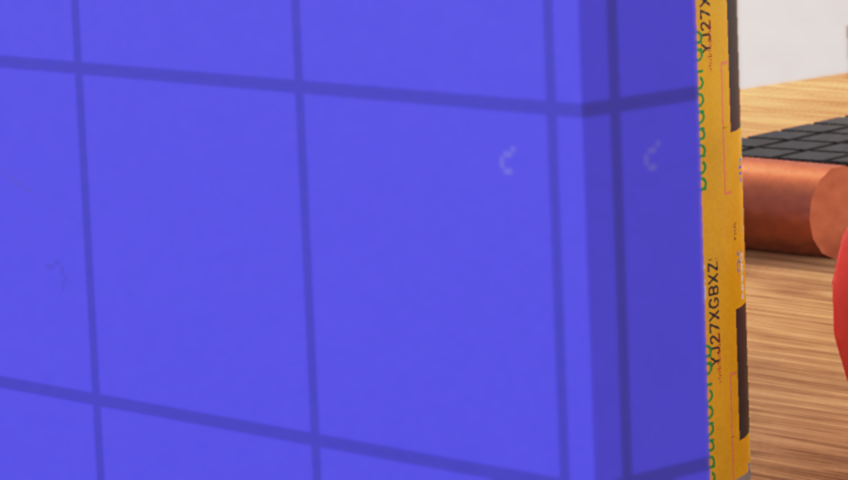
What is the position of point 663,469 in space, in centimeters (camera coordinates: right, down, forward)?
(2.9, 2.8, 48.2)

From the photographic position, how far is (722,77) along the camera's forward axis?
76.3cm

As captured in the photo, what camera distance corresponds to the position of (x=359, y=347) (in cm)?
50.3

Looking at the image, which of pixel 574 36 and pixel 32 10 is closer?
pixel 574 36

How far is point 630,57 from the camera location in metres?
0.472

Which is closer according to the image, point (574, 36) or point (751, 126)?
point (574, 36)

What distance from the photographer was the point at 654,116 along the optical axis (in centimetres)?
47.6

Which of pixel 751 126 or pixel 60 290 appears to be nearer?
pixel 60 290

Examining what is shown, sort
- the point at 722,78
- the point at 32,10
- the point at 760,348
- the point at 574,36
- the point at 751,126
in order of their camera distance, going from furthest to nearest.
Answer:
the point at 751,126
the point at 760,348
the point at 722,78
the point at 32,10
the point at 574,36

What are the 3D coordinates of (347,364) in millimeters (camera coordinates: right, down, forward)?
(-10, 16, 505)

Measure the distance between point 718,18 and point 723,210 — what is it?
37 mm

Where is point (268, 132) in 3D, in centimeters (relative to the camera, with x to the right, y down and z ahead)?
(-2.0, -1.4, 51.1)

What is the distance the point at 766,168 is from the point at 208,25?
637 mm

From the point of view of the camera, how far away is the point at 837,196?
112.9 cm

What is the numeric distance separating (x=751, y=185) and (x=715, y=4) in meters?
0.382

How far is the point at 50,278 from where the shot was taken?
1.804 ft

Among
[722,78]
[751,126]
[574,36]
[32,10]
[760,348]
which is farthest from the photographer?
[751,126]

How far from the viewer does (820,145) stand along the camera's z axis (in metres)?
1.248

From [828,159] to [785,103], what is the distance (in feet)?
0.938

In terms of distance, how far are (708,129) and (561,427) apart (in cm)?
28.9

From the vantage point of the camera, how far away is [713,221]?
0.763 metres

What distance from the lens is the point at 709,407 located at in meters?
0.767

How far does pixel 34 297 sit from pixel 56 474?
25 millimetres
